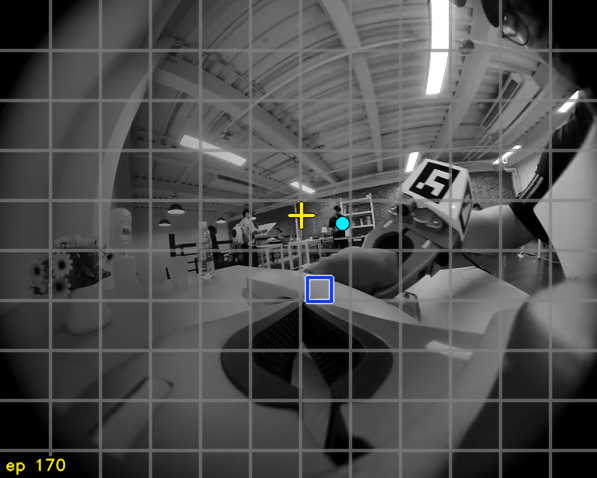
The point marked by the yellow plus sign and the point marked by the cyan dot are 2.2 meters apart.
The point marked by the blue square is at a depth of 0.1 meters.
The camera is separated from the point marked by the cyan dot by 3.4 meters.
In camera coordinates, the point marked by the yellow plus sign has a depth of 5.2 meters.
